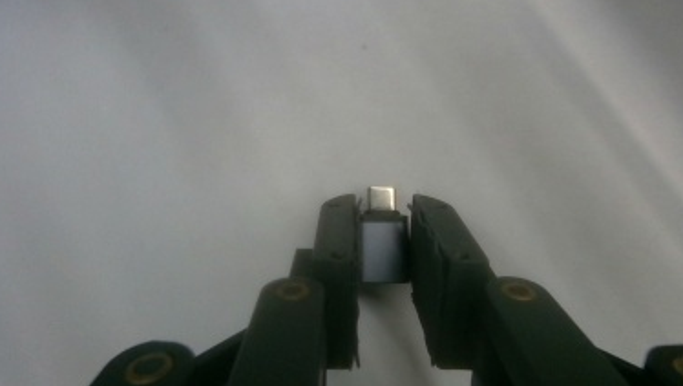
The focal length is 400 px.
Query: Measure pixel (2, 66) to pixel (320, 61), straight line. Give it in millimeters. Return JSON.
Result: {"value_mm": 101}
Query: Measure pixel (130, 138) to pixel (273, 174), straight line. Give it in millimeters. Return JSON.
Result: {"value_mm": 45}
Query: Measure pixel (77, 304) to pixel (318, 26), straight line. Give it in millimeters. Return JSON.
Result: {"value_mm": 110}
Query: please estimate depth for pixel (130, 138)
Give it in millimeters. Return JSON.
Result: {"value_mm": 122}
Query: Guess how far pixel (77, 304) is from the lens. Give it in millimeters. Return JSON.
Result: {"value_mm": 111}
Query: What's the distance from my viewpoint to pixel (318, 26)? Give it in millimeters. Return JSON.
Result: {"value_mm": 131}
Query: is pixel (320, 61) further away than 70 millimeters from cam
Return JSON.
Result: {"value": true}
